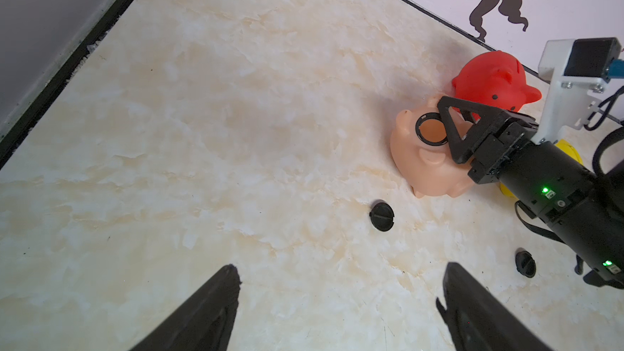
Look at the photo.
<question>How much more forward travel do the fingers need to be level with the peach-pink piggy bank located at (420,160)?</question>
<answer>About 0.197 meters.</answer>
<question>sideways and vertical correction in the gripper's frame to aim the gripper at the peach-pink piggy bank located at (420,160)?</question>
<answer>Right: 0.103 meters and down: 0.066 meters.</answer>
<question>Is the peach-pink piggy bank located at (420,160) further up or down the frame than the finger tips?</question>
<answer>Up.</answer>
